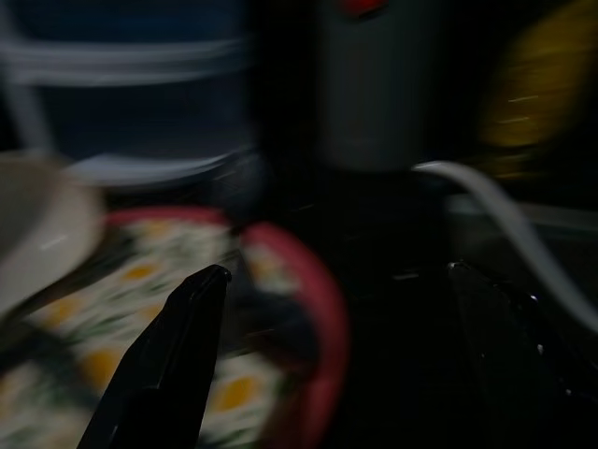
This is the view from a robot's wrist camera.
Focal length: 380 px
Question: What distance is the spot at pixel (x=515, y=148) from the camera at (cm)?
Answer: roughly 37.3 centimeters

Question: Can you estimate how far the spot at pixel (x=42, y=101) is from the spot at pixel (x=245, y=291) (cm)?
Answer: roughly 27.3 centimeters

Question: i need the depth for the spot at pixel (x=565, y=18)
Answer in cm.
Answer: roughly 31.2 centimeters

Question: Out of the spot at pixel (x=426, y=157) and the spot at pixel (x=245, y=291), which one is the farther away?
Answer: the spot at pixel (x=426, y=157)

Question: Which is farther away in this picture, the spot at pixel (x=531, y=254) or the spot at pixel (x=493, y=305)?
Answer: the spot at pixel (x=531, y=254)

